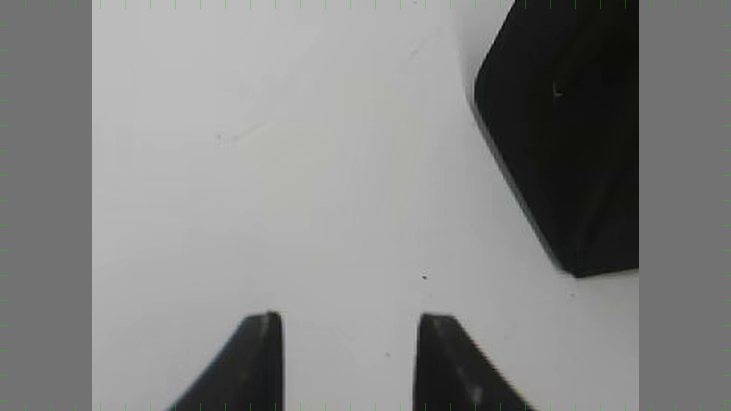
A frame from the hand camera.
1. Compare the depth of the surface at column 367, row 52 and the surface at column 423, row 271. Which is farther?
That would be the surface at column 367, row 52.
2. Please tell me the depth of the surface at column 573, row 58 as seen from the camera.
0.346m, roughly.
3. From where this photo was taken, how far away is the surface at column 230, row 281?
Roughly 0.352m.
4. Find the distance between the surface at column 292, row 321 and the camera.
Approximately 0.342m.
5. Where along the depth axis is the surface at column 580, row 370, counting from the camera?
Its depth is about 0.343m.
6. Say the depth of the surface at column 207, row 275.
Close to 0.353m.
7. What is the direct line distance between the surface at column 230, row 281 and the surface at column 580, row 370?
Around 0.165m, point to point.
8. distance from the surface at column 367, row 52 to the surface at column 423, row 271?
My estimate is 0.171m.
